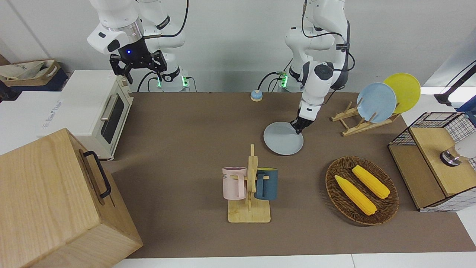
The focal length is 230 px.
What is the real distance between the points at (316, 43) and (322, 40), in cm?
3.1
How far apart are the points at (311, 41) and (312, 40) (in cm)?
0.8
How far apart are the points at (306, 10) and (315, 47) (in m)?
0.187
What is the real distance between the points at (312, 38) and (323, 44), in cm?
6.5
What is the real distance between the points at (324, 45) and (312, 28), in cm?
10.9
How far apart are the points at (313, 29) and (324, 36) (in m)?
0.066
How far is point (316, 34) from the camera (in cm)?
112.5
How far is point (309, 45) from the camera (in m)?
1.168
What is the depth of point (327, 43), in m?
1.148
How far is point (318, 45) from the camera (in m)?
1.159
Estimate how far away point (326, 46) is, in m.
1.161
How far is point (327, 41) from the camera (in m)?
1.144
